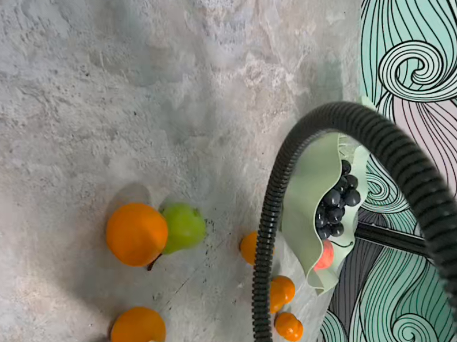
Q: Which way, right or left, should you tell someone standing behind the camera and facing the same way to turn so the orange at [136, 225] is straight ahead?
A: Left.
Q: Scanning sideways across the image, starting from which edge, right or left, would the orange at [136, 225] turn up sooner?
A: Left.
